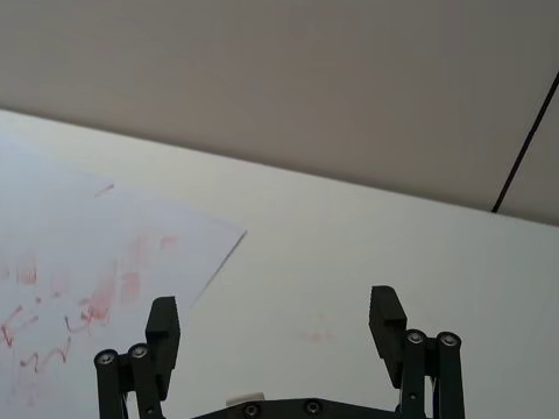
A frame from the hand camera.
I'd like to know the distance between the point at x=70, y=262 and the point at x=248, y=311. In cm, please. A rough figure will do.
~14 cm.

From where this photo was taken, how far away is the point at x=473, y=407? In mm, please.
~287 mm.

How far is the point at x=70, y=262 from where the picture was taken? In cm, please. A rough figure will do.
~34 cm.

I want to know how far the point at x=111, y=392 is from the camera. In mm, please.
~139 mm.

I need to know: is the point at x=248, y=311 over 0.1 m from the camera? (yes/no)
Yes.

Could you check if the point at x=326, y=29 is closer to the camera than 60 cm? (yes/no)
Yes.

